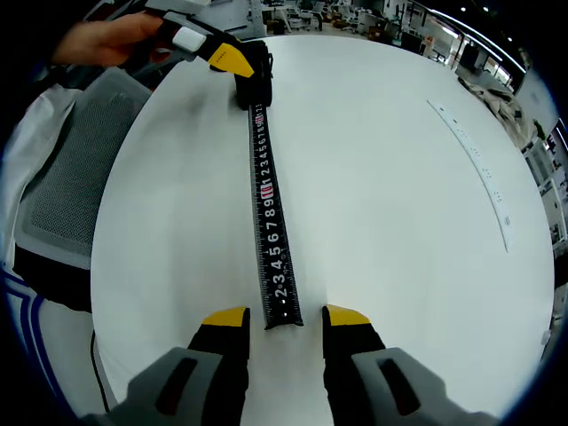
How long would a straight line from the black numbered blade near column 271, row 222 to the spot at column 334, row 177 be, in mm? -> 72 mm
Q: distance between the spot at column 164, row 348 and the spot at column 357, row 313, in mm? -> approx 165 mm
please estimate depth for the spot at column 166, row 268
Report lengths in mm. -> It's roughly 141 mm from the lens.
Is the spot at column 425, row 165 less than 300 mm out from the lens? -> Yes
What distance separates the black numbered blade near column 271, row 222 from the camera, in mm? -> About 140 mm from the camera.
Determine whether the spot at column 164, row 348 or the spot at column 357, row 313 is closer to the camera. -> The spot at column 357, row 313 is in front.
Which one is more distant from the lens: the spot at column 130, row 251 or the spot at column 340, row 326? -> The spot at column 130, row 251 is the farther one.
